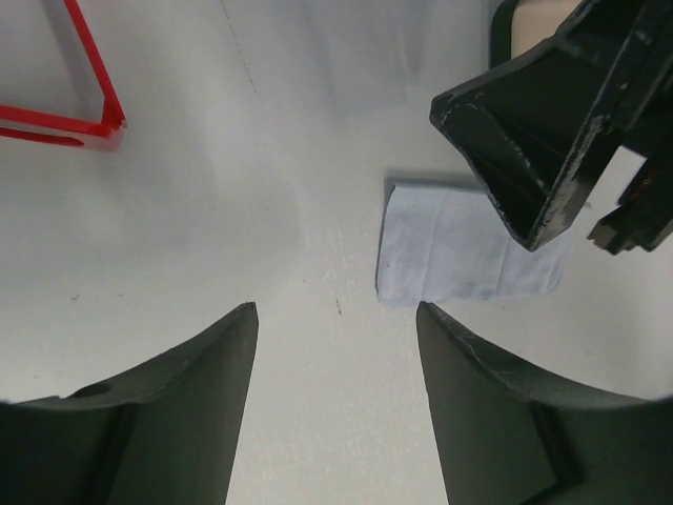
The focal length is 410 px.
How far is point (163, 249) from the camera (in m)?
0.167
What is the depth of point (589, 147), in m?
0.117
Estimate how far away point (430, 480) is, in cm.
27.9
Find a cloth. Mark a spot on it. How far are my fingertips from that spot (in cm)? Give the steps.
Where the fingertips would meet: at (334, 304), depth ≈ 14.9 cm
Cloth: at (447, 246), depth ≈ 22.5 cm
Forward = object depth - fingertip depth = 22.5 - 14.9 = 7.6 cm
Right of the fingertips ≈ 6.1 cm
Down from the fingertips ≈ -2.3 cm
Distance = √(forward² + right² + down²) = √(7.6² + 6.1² + (-2.3)²) = 10.0 cm
